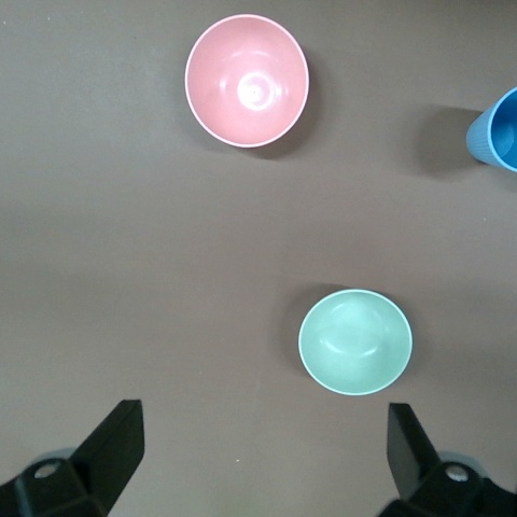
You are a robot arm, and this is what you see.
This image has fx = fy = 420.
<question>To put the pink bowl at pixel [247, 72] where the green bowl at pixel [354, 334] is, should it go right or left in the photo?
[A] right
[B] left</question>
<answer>[A]</answer>
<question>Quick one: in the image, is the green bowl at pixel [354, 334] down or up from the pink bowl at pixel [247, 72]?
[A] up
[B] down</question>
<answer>[B]</answer>
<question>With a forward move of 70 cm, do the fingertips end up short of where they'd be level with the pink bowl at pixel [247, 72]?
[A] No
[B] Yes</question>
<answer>[A]</answer>
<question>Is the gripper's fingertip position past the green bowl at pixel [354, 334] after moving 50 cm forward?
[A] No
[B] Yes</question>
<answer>[B]</answer>
